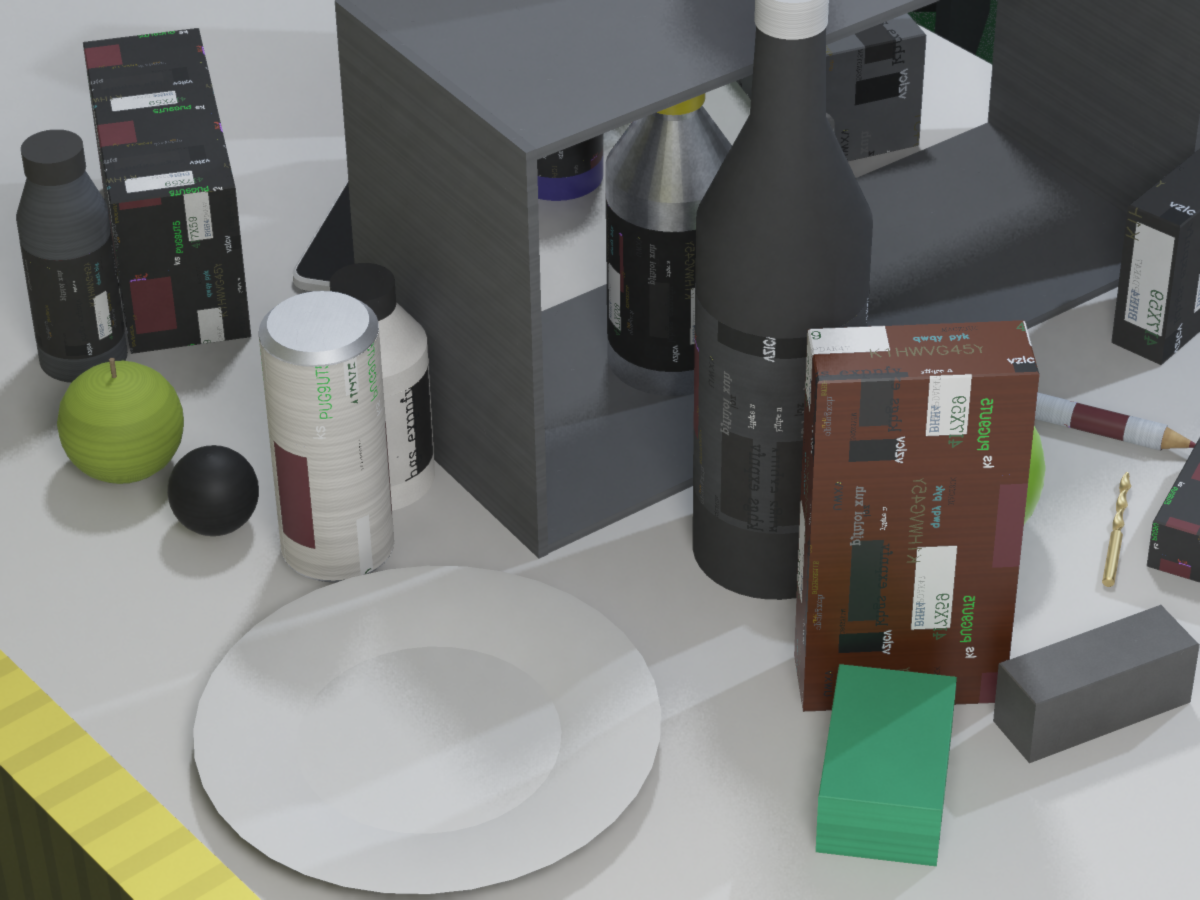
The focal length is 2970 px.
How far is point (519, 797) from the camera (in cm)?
126.1
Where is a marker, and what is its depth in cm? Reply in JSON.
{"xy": [1108, 423], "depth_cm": 144.4}
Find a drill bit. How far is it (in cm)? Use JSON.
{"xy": [1116, 534], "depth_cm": 138.7}
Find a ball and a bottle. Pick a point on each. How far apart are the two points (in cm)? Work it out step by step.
Ball: at (213, 490), depth ≈ 137.3 cm
Bottle: at (68, 258), depth ≈ 144.7 cm
Gap across the image ≈ 13.8 cm
Depth gap = 144.7 − 137.3 = 7.4 cm
Straight-line distance = √(gap across the image² + depth gap²) = √(13.8² + 7.4²) = 15.7 cm
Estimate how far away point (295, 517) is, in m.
1.352
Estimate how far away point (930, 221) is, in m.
1.588
